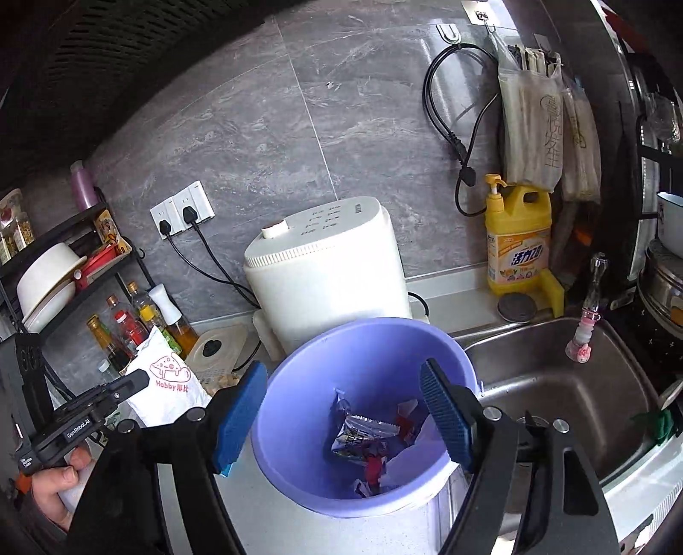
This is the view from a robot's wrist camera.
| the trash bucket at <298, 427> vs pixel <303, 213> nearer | trash bucket at <298, 427> |
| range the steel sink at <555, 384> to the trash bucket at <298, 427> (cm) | 51.9 |
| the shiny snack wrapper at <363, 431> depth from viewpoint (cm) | 27.1 |
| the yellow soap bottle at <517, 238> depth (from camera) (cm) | 38.5 |
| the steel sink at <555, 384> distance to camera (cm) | 39.2 |
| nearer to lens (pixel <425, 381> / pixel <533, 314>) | pixel <425, 381> |
